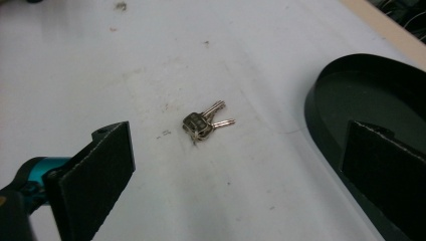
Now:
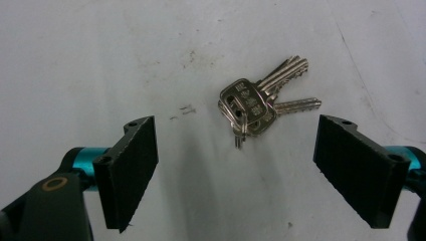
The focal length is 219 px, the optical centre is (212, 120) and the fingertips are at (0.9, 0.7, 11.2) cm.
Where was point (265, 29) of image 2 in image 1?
[203, 90]
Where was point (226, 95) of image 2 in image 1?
[186, 121]
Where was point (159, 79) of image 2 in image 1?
[149, 119]
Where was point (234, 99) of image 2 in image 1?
[190, 123]
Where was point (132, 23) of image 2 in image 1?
[132, 93]
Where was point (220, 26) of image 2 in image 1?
[180, 91]
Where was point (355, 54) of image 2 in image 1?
[248, 98]
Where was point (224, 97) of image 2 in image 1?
[185, 122]
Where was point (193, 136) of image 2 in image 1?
[171, 145]
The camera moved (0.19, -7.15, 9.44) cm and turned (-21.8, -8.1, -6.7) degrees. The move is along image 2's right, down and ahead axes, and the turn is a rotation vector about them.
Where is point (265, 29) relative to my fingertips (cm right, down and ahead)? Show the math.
Match in image 1: (203, 90)
Lens distortion: small
Corrected for the turn = (203, 90) rotated by (21.8, 8.1, 6.7) degrees = (245, -4)
Disparity in y = -4 - 29 = -33 px
Pixels from centre = -4 - 120 = -124 px
Depth = (focal length * move down - pixels from centre * move ahead) / disparity = (219 * (-7.15) - (-124) * 9.44) / (-33) = (-1565.85 - (-1170.56)) / (-33) = -395.29 / (-33) = 12.0 cm
Right of the camera = (x - centre x) * depth / focal length = (265 - 212) * 12.0 / 219 = 2.9 cm
Down from the camera = (y - centre y) * depth / focal length = (29 - 120) * 12.0 / 219 = -5.0 cm
From the fingertips = (right, down, depth) - fingertips = (2.9, -5.0, 12.0) - (0.9, 0.7, 11.2) = (2.0, -5.7, 0.8) cm
Between the fingers? no
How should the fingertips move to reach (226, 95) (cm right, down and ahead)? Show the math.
Match in image 1: (186, 121)
Lens distortion: small
Corrected for the turn = (186, 121) rotated by (21.8, 8.1, 6.7) degrees = (222, 32)
Disparity in y = 32 - 95 = -63 px
Pixels from centre = 32 - 120 = -88 px
Depth = (focal length * move down - pixels from centre * move ahead) / disparity = (219 * (-7.15) - (-88) * 9.44) / (-63) = (-1565.85 - (-830.72)) / (-63) = -735.13 / (-63) = 11.7 cm
Right of the camera = (x - centre x) * depth / focal length = (226 - 212) * 11.7 / 219 = 0.7 cm
Down from the camera = (y - centre y) * depth / focal length = (95 - 120) * 11.7 / 219 = -1.3 cm
From the fingertips = (right, down, depth) - fingertips = (0.7, -1.3, 11.7) - (0.9, 0.7, 11.2) = (-0.2, -2.0, 0.5) cm
Between the fingers? maybe
